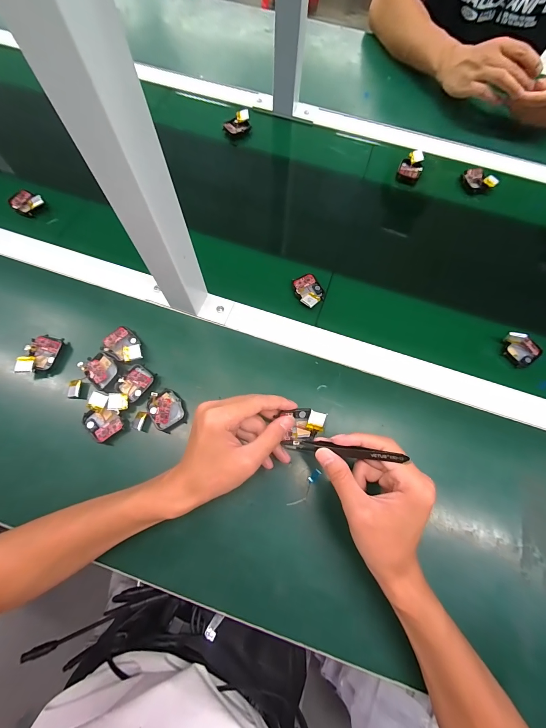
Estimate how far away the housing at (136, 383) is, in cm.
36.0
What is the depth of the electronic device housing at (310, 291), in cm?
41.4
